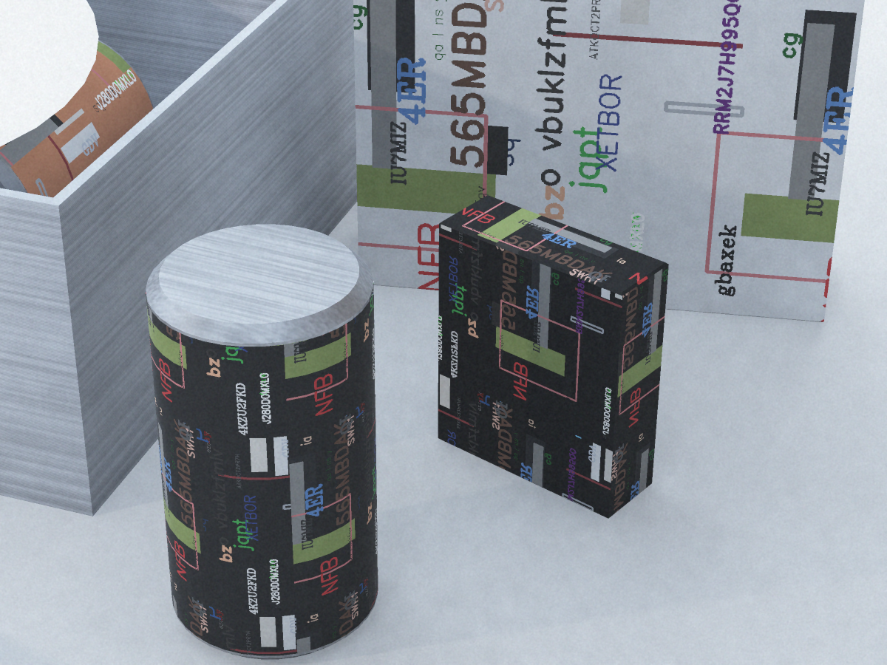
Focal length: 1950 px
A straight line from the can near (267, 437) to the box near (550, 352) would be 13.0 centimeters long.
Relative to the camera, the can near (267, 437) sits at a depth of 55.6 centimeters.
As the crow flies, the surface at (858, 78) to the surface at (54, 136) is 42.0 centimeters.
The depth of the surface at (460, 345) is 67.8 centimeters.
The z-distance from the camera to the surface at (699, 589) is 63.5 centimeters.
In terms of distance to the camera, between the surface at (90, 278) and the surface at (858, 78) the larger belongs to the surface at (858, 78).
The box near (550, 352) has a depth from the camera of 65.1 centimeters.
